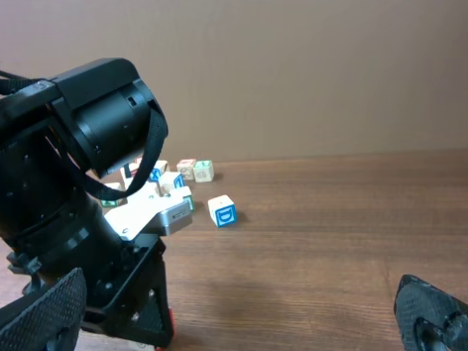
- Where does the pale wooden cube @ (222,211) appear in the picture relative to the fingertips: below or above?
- Above.
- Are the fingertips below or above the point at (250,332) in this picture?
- Above.
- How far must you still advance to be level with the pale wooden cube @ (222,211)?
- 12.4 inches.
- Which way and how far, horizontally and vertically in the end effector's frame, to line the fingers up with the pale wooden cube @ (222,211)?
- 1.1 inches left / 6.5 inches down.
